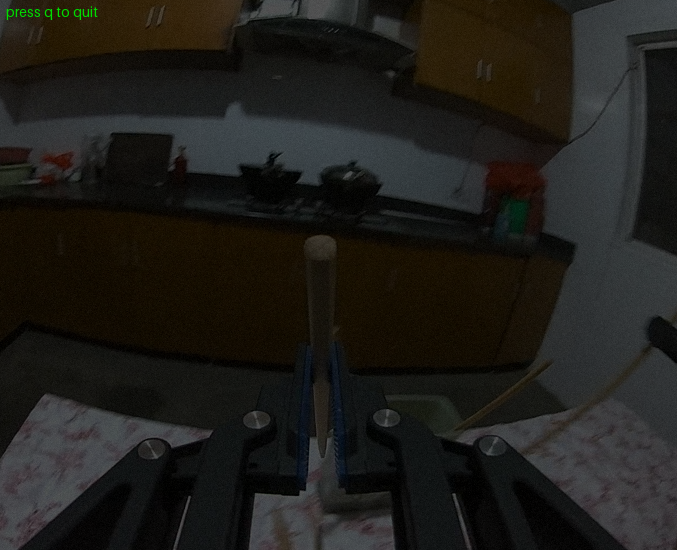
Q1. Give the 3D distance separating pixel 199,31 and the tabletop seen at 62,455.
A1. Around 1.69 metres.

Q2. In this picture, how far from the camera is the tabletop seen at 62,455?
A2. I'd estimate 0.29 metres.

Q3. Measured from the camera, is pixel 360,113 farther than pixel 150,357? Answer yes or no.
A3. Yes.

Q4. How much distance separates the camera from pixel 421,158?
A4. Approximately 1.98 metres.

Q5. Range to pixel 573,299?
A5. 1.69 metres.

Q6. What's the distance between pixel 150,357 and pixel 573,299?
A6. 2.38 metres or so.

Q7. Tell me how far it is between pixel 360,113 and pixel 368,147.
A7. ~0.22 metres

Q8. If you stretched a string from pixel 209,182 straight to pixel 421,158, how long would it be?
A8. About 1.28 metres, straight-line.

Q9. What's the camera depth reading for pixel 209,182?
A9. 1.80 metres.

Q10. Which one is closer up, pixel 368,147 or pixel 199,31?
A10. The nearer one is pixel 199,31.

